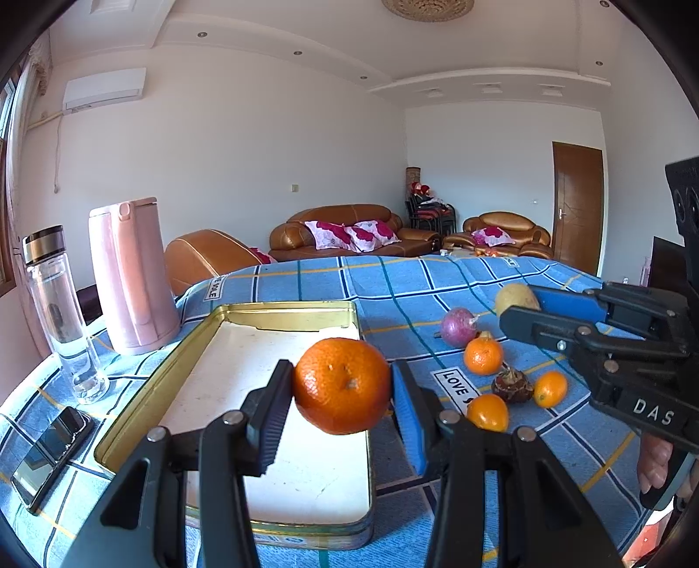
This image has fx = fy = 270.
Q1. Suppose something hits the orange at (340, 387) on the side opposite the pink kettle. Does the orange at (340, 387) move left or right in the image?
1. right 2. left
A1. 2.

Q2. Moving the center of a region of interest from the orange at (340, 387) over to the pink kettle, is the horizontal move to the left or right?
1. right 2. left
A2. 2.

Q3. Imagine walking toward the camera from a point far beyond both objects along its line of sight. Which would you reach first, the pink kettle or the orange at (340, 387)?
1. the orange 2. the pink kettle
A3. 2.

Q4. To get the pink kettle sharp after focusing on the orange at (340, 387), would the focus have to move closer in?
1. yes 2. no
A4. 2.

